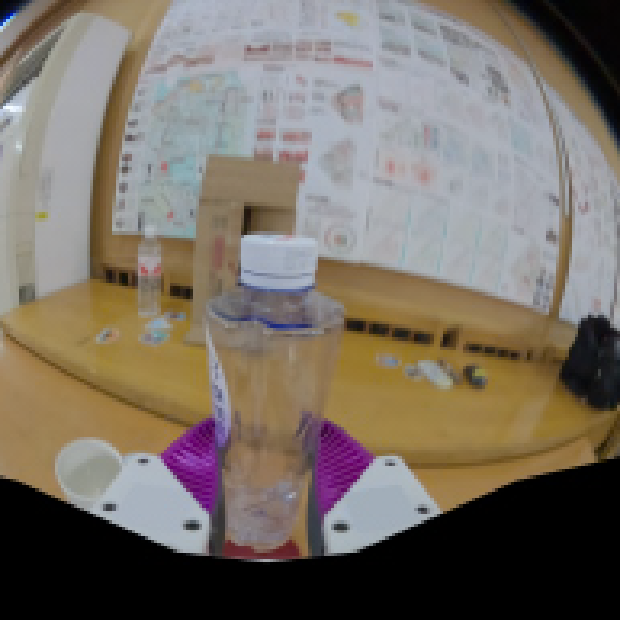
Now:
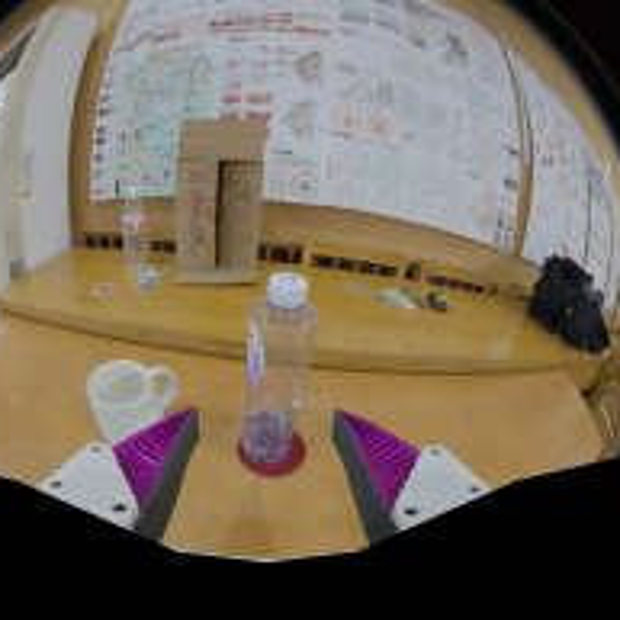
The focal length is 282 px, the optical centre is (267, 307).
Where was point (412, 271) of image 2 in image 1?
[449, 338]
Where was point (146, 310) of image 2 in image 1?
[147, 369]
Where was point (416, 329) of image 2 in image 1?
[450, 413]
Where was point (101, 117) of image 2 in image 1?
[128, 143]
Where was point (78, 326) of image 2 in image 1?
[75, 372]
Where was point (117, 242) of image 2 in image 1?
[134, 282]
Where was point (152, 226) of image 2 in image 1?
[173, 269]
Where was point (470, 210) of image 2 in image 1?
[513, 269]
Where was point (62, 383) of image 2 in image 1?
[48, 434]
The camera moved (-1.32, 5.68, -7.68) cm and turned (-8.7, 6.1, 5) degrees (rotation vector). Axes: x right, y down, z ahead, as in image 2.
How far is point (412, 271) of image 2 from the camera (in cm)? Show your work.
In image 1: (449, 338)
Lens distortion: too large to triangulate
Depth: about 89.1 cm
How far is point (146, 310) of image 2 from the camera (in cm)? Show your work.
In image 1: (147, 369)
Lens distortion: too large to triangulate
Depth: about 53.5 cm
